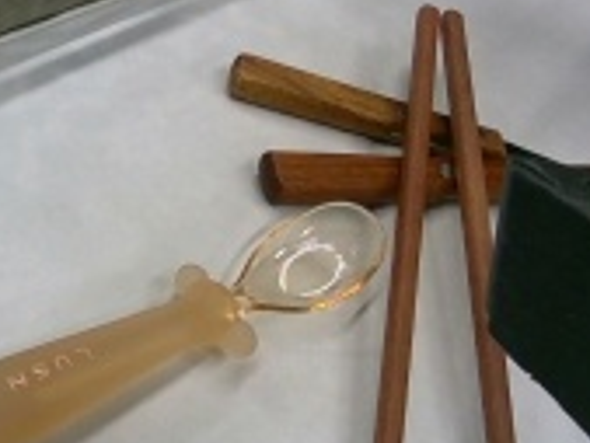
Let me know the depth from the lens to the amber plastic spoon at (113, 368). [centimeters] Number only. 17
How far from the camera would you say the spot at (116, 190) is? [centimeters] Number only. 21
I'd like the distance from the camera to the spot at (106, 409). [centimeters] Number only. 17
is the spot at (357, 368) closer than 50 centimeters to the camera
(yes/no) yes
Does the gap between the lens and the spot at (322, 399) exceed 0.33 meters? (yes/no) no
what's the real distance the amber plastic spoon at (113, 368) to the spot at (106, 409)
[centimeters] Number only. 1
